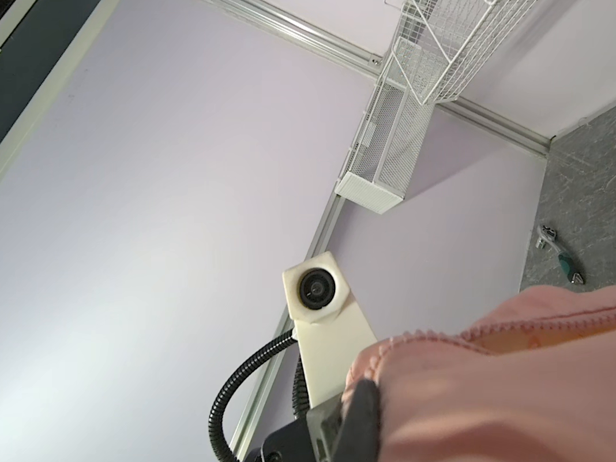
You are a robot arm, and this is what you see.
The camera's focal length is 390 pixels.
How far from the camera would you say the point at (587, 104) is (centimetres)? approx. 62.3 centimetres
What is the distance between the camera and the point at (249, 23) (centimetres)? approx. 78.9 centimetres
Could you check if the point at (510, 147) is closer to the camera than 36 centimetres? no
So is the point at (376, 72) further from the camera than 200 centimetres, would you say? no
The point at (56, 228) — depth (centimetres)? approx. 73.2 centimetres
